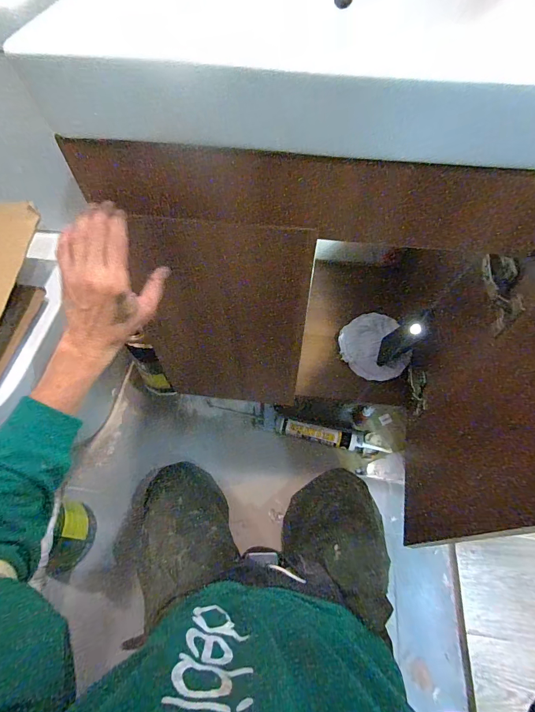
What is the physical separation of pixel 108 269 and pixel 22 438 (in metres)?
0.196

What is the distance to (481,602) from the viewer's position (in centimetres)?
81.5

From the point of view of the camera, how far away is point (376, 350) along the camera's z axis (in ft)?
2.728

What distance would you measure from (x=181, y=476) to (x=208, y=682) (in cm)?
53.9

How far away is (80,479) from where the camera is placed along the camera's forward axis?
0.910 m

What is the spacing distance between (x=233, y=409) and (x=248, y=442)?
4.12 inches

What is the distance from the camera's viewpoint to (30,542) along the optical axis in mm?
353

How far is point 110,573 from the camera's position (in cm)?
83.6

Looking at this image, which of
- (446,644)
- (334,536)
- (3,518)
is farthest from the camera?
(446,644)

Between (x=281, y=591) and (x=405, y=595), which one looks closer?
(x=281, y=591)

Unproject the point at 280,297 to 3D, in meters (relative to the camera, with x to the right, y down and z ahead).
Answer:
(0.024, -0.109, 0.650)

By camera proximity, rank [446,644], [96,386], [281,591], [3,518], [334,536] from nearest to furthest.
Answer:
[3,518] < [281,591] < [334,536] < [446,644] < [96,386]

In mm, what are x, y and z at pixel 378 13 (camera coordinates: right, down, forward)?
(143, -441, 451)

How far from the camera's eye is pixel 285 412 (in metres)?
0.977

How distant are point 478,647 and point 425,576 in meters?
0.153

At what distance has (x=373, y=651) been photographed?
0.486 metres

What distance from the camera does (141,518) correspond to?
73.9 cm

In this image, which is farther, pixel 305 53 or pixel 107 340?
pixel 305 53

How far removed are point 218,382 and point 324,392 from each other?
0.369 metres

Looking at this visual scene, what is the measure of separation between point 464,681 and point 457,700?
0.036 m

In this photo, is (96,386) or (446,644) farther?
(96,386)

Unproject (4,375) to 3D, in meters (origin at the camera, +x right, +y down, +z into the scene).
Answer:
(-0.438, 0.033, 0.586)

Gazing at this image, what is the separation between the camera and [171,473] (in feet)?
2.657
